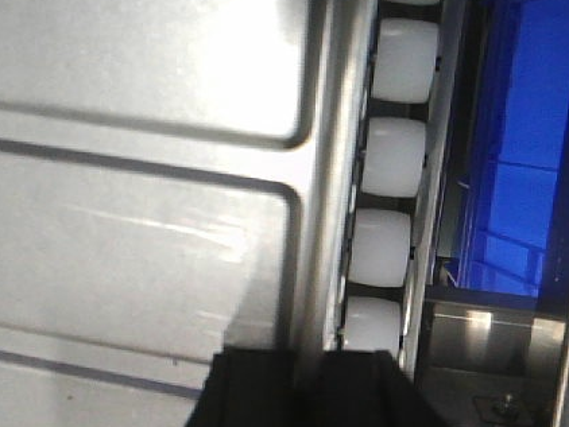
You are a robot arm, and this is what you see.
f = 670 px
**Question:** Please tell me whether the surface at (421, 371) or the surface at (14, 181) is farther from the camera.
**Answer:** the surface at (421, 371)

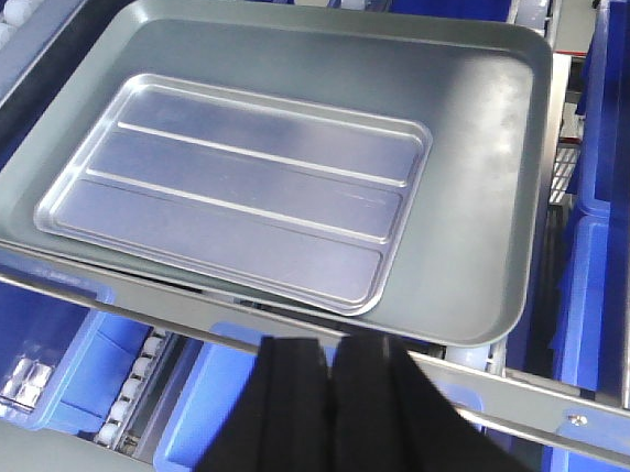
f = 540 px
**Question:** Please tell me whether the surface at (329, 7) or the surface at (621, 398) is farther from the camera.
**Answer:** the surface at (329, 7)

